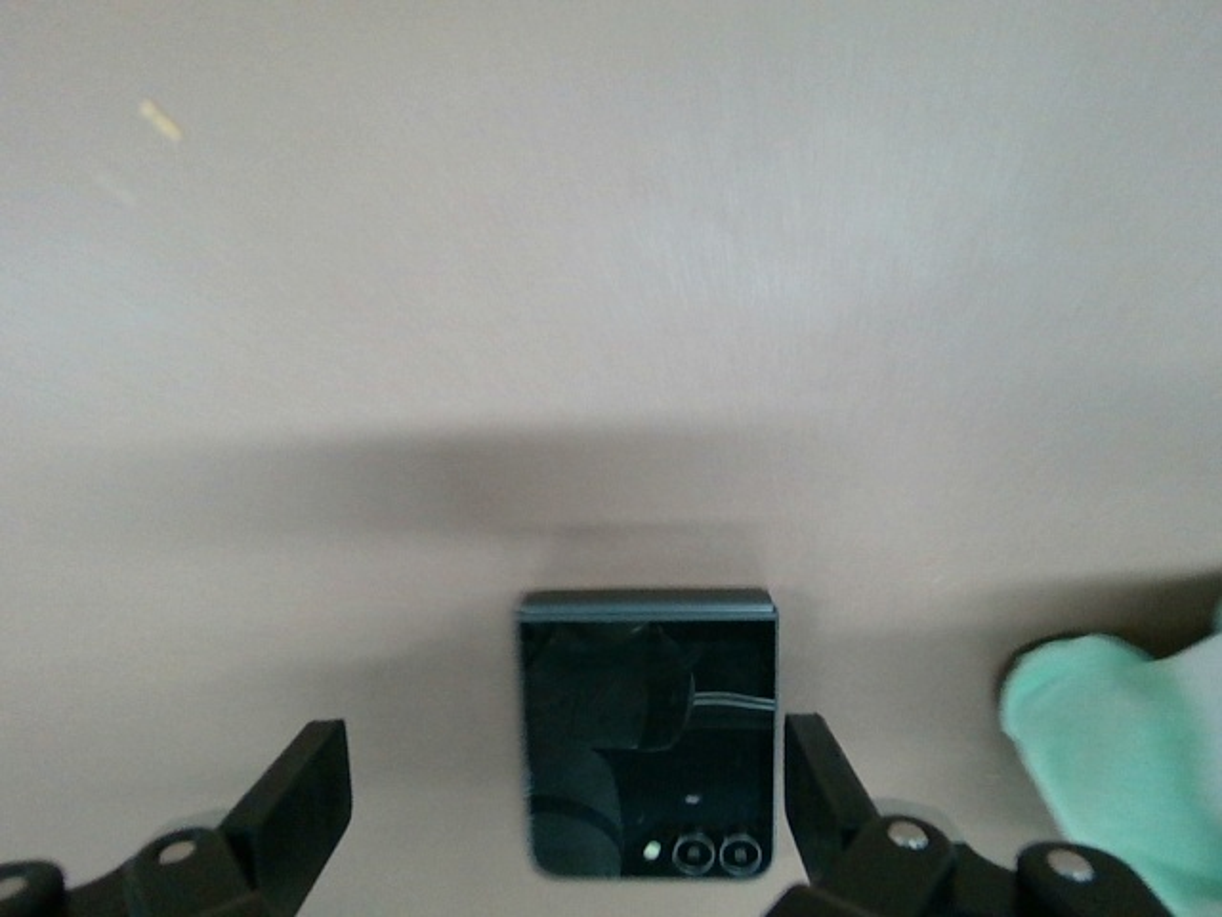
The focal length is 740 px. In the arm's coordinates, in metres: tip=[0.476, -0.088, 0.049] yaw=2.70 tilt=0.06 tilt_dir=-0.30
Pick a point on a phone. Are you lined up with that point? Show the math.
Phone: at (650, 734)
Going straight down, the gripper lands at: (580, 673)
Gap right in the picture ≈ 0.018 m
Gap up in the picture ≈ -0.017 m
Picture right, in the arm's axes = (cos(yaw), sin(yaw)) = (cos(2.70), sin(2.70)) = (-0.904, 0.427)
Picture up, in the arm's axes = (-sin(yaw), cos(yaw)) = (-0.427, -0.904)
Move = gap right × picture right + gap up × picture up = 0.018 × (-0.904, 0.427) + (-0.017) × (-0.427, -0.904) = (-0.009, 0.023) m
Goal = tip + move = (0.476, -0.088) + (-0.009, 0.023) = (0.467, -0.065) m
Length of the move = √((-0.009)² + 0.023²) = 0.025 m
Lined up (within 0.02 m)? 0.025 ≥ 0.02, so no
